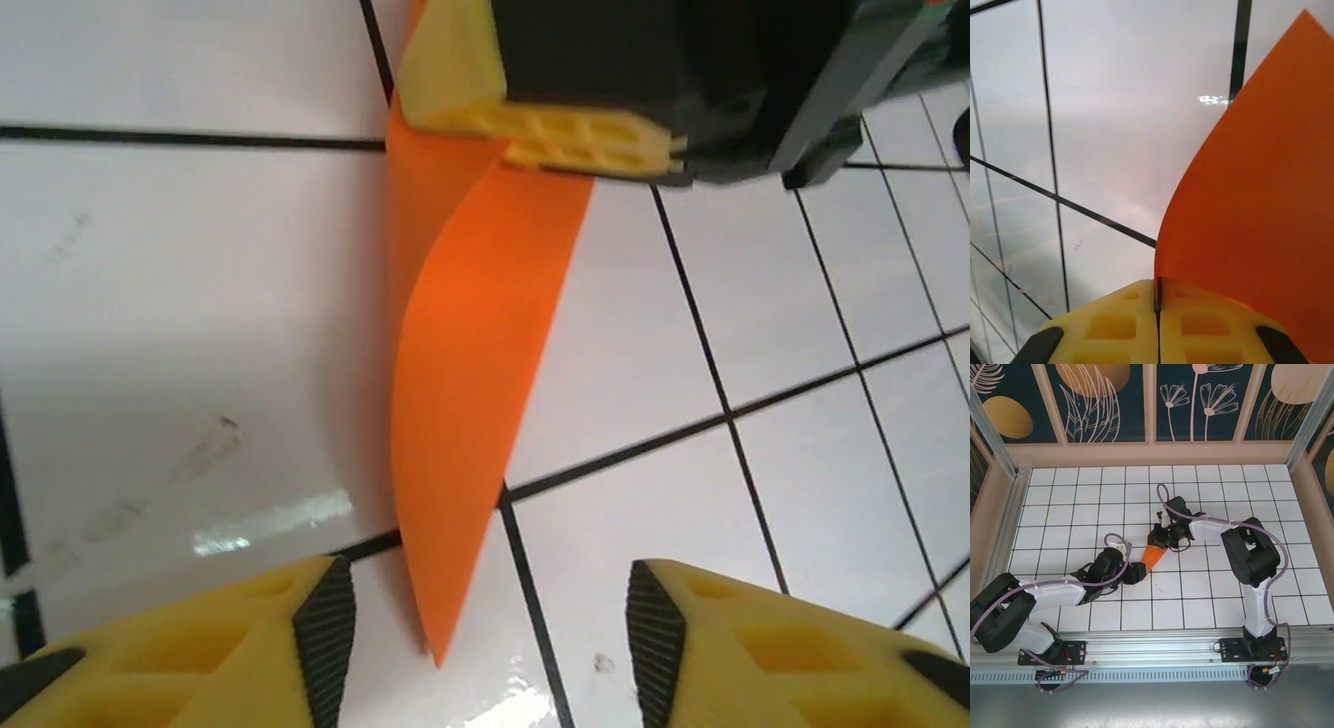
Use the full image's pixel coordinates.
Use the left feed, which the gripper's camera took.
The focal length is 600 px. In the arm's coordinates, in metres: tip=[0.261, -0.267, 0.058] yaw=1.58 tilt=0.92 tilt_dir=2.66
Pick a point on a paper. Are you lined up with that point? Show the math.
Paper: at (463, 379)
Going straight down, the gripper lands at: (374, 579)
Error right in the image ~ 0.017 m
Error up in the image ~ 0.048 m
Image right, in the arm's axes = (cos(yaw), sin(yaw)) = (cos(1.58), sin(1.58)) = (-0.009, 1.000)
Image up, in the arm's axes = (-sin(yaw), cos(yaw)) = (-1.000, -0.009)
Move = error right * image right + error up * image up = 0.017 * (-0.009, 1.000) + 0.048 * (-1.000, -0.009) = (-0.048, 0.017) m
Goal = tip + move = (0.261, -0.267) + (-0.048, 0.017) = (0.213, -0.250) m
Distance to move = sqrt((-0.048)**2 + 0.017**2) = 0.051 m
Lined up (within 0.02 m)? 0.051 >= 0.02, so no
